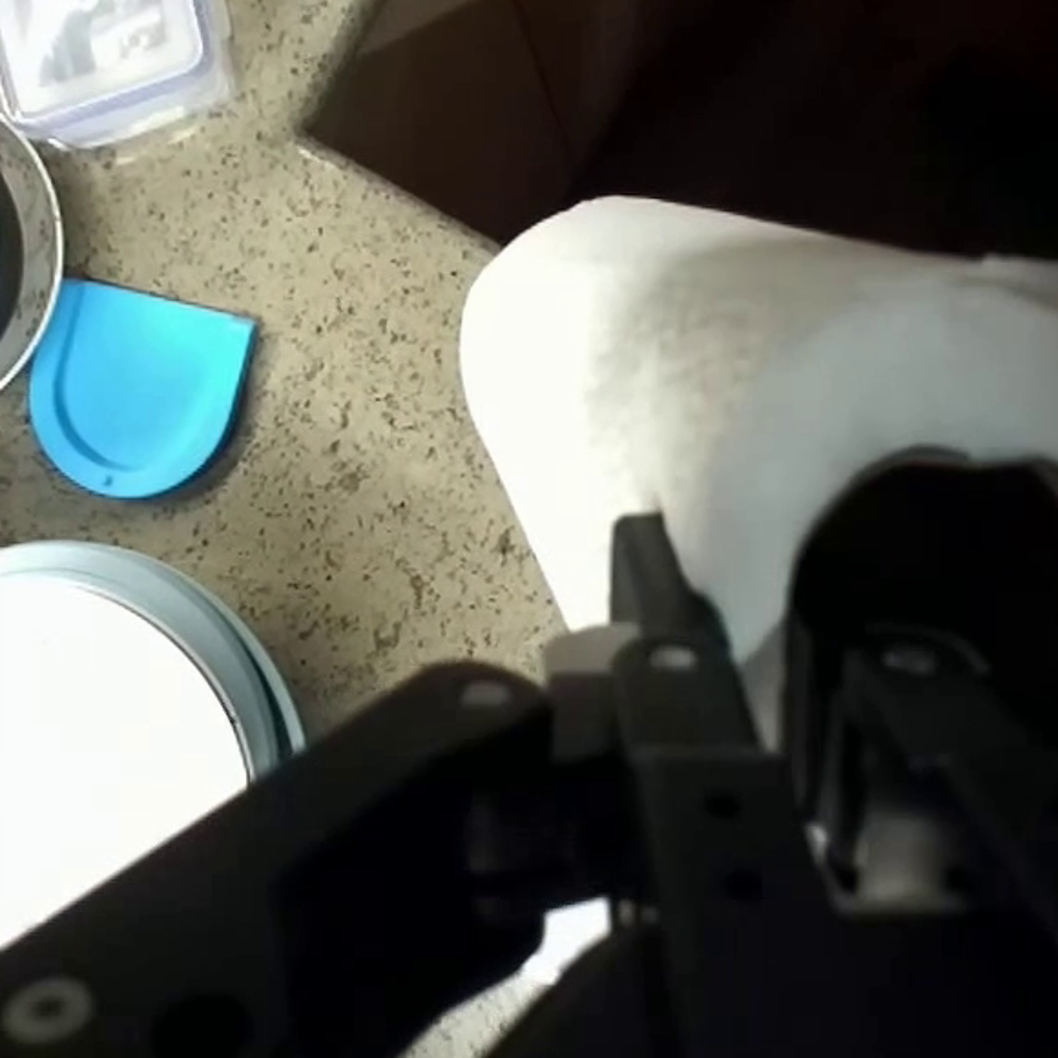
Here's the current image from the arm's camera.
Q: What gripper opening do I need for the blue lid near <143, 360> (centimeters)?
A: 10.8 cm
